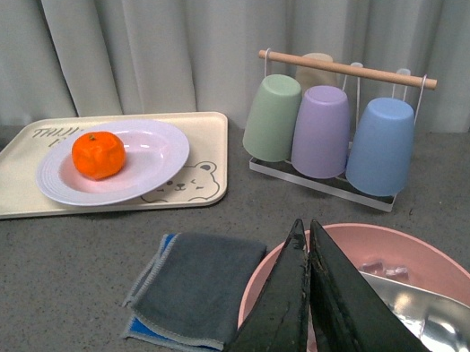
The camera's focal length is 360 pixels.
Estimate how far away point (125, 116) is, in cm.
71.0
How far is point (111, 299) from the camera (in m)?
0.388
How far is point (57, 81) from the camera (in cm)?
65.9
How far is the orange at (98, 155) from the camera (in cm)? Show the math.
Physical span ≈ 7.3 cm
Opposite edges: (98, 132), (98, 179)
Span in pixels = 179 - 132 = 47 px
Distance from the camera = focal length × physical span / span in pixels = 360 × 7.3 / 47 = 55.9 cm
